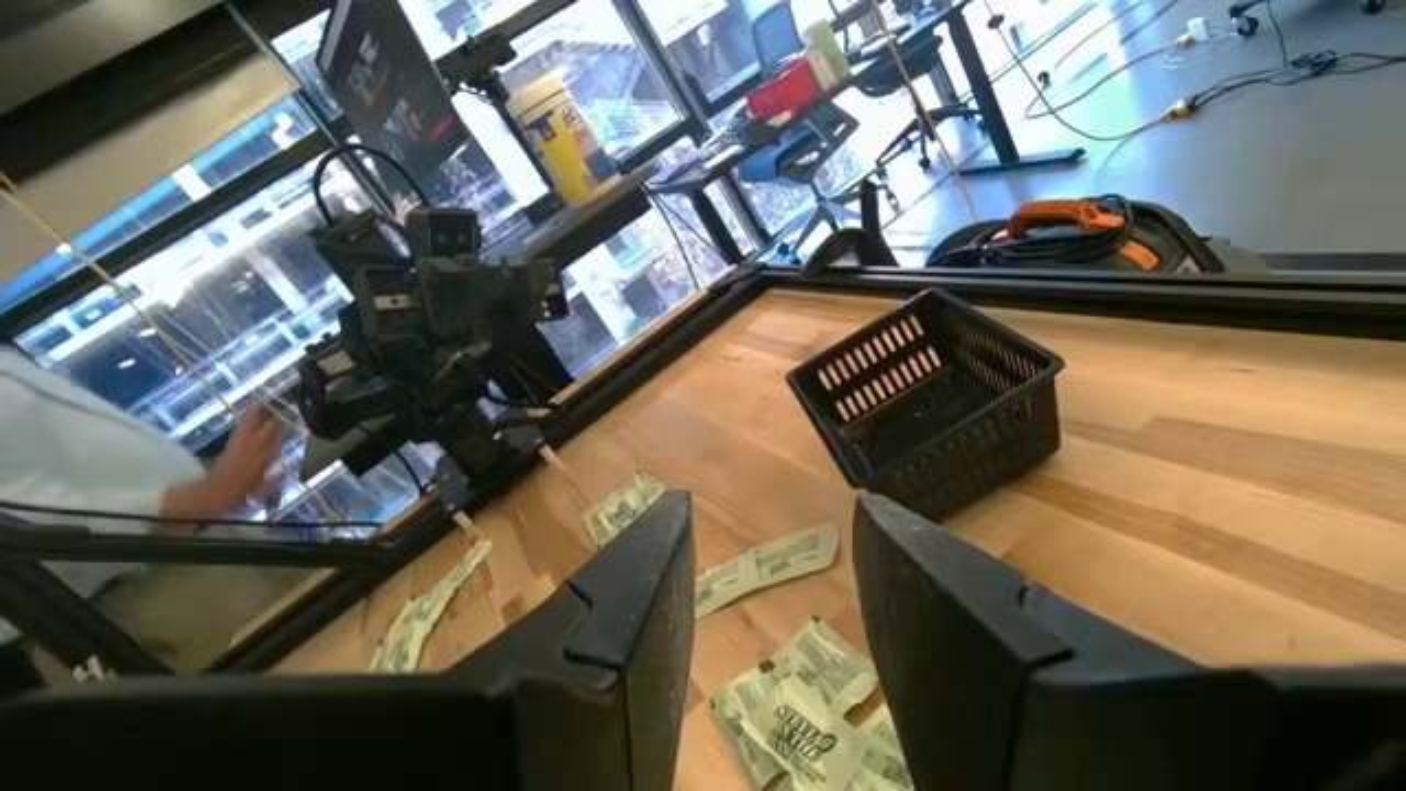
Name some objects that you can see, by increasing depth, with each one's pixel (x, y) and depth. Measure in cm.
- black plastic basket: [934, 405]; 44.7 cm
- yellow container: [545, 110]; 136.6 cm
- red box: [796, 86]; 243.7 cm

